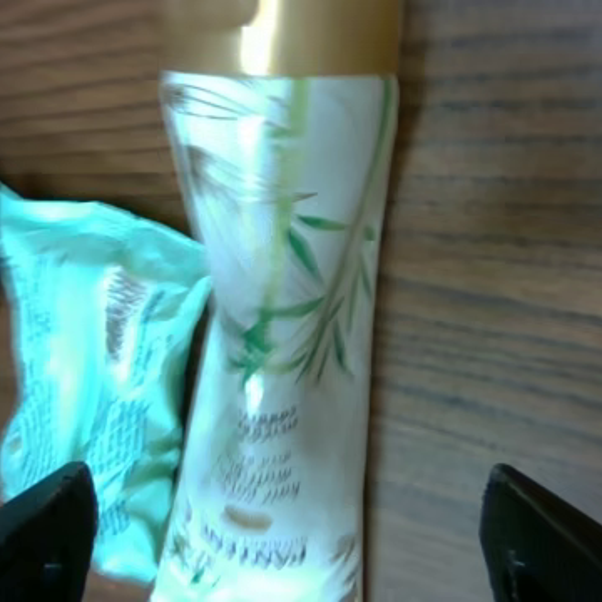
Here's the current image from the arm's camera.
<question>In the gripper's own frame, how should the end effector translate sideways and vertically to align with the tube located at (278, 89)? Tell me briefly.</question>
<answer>Go 0.001 m left and 0.065 m up.</answer>
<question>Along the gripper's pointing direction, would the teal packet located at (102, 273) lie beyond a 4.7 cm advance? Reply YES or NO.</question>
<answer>YES</answer>
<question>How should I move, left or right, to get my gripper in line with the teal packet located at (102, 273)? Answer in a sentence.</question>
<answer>For alignment with the teal packet located at (102, 273), the direction of travel is left.</answer>
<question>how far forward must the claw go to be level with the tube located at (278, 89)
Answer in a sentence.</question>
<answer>The along-axis distance from the fingertips to the tube located at (278, 89) works out to 0.031 m.</answer>
